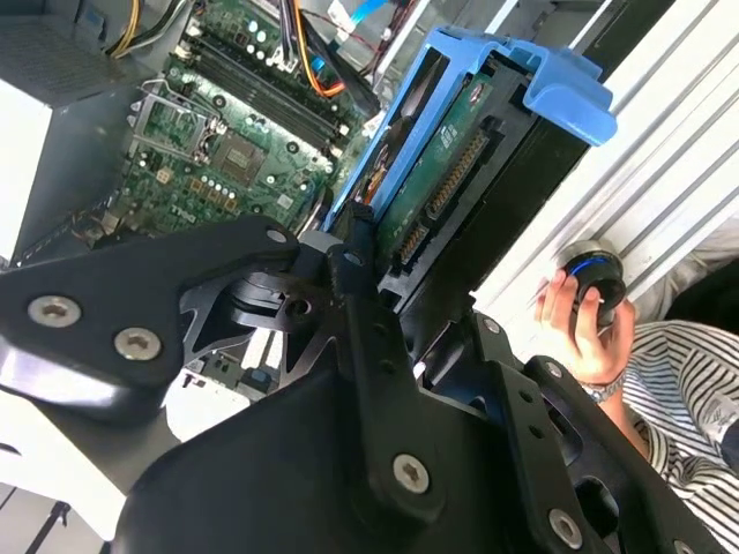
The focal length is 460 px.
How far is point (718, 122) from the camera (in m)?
0.42
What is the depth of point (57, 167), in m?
0.32
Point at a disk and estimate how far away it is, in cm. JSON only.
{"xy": [445, 173], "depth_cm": 11.9}
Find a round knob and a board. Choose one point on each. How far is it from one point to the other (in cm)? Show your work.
Round knob: pixel (595, 278), depth ≈ 45.4 cm
Board: pixel (232, 143), depth ≈ 42.4 cm
Offset across the image ≈ 37.4 cm
Depth offset = 45.4 - 42.4 = 3.0 cm
Distance = √(offset across the image² + depth offset²) = √(37.4² + 3.0²) = 37.5 cm
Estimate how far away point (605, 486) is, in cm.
9.2
